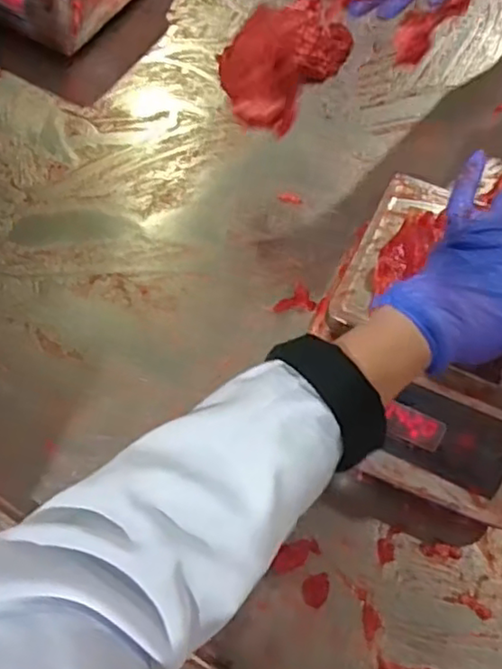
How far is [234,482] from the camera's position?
1.042ft

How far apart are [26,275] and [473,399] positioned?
48.7 centimetres

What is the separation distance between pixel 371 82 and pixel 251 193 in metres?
0.242

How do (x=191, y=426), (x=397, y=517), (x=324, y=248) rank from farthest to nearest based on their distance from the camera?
(x=324, y=248), (x=397, y=517), (x=191, y=426)

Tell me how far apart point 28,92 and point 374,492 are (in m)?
0.674

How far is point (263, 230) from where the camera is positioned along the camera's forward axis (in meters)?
0.752

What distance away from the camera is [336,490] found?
600mm

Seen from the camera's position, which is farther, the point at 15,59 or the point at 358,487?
the point at 15,59

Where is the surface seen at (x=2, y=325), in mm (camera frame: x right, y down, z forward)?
(-265, -10, 689)

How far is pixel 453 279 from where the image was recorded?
392mm

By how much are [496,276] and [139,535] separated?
0.838 feet

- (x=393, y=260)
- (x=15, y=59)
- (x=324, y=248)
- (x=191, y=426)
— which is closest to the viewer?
(x=191, y=426)

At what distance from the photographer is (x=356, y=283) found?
533mm

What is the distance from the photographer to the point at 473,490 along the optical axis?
1.792 ft

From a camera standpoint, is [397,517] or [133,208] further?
[133,208]

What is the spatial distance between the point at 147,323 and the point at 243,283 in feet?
0.380

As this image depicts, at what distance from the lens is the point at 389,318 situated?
380 millimetres

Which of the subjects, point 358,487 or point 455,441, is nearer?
point 455,441

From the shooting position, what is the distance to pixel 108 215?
2.506ft

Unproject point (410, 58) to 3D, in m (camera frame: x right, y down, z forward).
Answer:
(0.162, -0.281, 0.649)

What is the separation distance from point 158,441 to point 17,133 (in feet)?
2.084

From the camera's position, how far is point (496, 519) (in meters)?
0.548

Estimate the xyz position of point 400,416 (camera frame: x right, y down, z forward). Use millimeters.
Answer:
(128, 69, 553)
